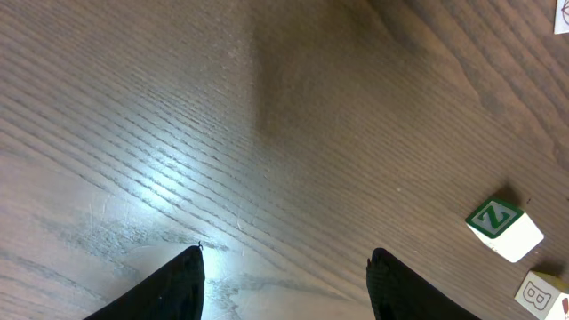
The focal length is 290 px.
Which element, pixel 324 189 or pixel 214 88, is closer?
pixel 214 88

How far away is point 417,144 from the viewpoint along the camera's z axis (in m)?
0.207

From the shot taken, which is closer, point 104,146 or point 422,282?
point 422,282

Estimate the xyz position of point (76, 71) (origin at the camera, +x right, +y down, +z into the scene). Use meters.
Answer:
(-0.122, -0.052, 0.166)

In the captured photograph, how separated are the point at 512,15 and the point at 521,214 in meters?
0.136

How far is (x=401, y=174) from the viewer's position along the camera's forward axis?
211 mm

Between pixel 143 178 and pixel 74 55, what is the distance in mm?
81

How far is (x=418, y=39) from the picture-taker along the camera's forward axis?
0.188 m

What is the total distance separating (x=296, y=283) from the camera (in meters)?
0.224

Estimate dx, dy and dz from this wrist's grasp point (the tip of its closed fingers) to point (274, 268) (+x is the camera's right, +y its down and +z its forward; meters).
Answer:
(-0.008, 0.047, 0.122)

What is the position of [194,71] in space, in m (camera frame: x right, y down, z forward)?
(-0.056, -0.054, 0.174)

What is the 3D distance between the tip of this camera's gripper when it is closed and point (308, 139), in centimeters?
11.2

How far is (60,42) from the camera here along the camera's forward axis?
16.1 centimetres

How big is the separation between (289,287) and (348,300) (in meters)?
0.052

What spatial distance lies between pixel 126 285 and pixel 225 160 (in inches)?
4.63

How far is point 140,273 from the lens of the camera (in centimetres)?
20.4

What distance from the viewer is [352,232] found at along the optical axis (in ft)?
0.717

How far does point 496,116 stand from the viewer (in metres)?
0.210

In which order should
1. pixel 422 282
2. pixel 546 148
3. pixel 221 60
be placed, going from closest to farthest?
pixel 422 282, pixel 221 60, pixel 546 148

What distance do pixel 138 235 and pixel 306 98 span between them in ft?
0.481

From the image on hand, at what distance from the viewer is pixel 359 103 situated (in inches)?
7.61

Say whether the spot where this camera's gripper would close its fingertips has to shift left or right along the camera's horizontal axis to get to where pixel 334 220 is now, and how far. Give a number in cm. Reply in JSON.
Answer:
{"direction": "right", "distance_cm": 3.6}

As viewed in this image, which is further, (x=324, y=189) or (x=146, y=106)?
(x=324, y=189)

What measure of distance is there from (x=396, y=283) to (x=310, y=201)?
13.6cm

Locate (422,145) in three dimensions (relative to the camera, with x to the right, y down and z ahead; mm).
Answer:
(98, -11, 208)

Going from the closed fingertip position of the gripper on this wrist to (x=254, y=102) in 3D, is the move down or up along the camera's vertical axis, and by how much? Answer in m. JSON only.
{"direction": "up", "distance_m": 0.071}

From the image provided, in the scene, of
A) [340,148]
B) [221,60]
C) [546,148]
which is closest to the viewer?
[221,60]
